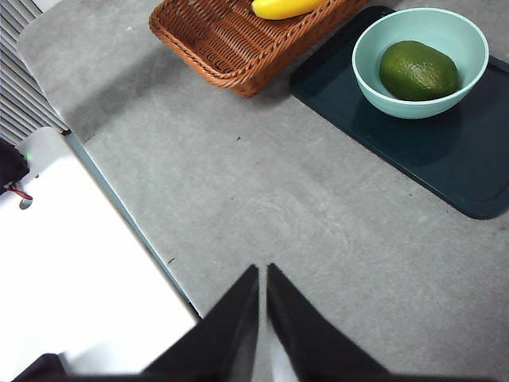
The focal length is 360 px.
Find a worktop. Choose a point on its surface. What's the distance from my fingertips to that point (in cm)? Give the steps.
Where the fingertips would meet: at (263, 276), depth ≈ 12.3 cm
Worktop: at (262, 200), depth ≈ 38.0 cm
Ahead = object depth - fingertip depth = 38.0 - 12.3 = 25.7 cm
Right of the fingertips ≈ 0.1 cm
Down from the fingertips ≈ -1.9 cm
Distance = √(ahead² + right² + down²) = √(25.7² + 0.1² + (-1.9)²) = 25.8 cm
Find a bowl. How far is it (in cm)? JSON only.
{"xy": [374, 76], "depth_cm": 38.3}
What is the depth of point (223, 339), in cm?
7.7
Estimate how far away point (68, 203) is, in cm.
44.2
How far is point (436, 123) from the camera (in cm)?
36.6
